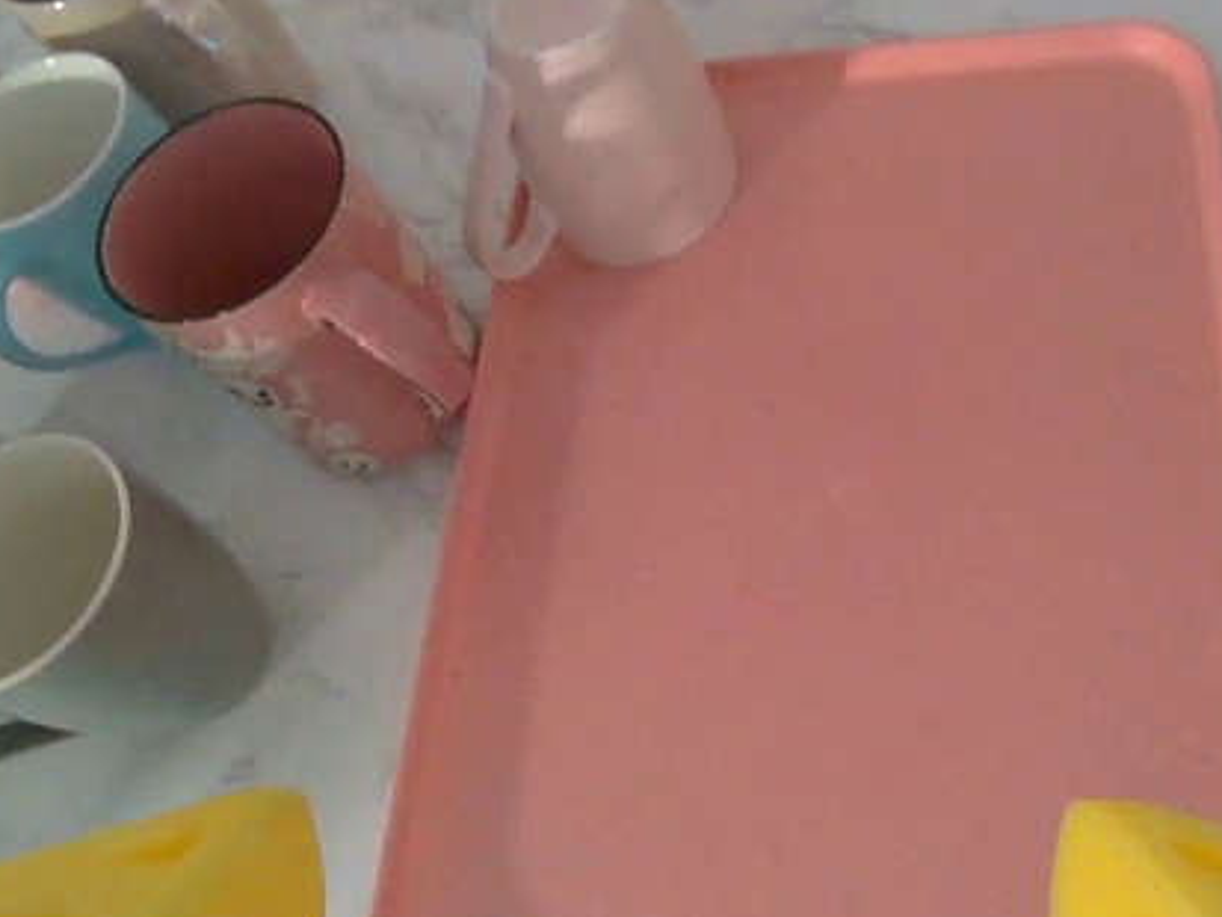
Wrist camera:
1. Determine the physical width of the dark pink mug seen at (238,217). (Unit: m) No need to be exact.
0.08 metres
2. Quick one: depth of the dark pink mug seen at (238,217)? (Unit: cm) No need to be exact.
41 centimetres
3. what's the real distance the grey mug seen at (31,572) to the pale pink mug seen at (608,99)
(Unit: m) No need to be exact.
0.25 metres
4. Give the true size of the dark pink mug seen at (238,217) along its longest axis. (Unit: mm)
137 millimetres
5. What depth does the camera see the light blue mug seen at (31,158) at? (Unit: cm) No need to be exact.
44 centimetres
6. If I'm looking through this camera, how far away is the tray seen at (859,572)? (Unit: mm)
378 millimetres
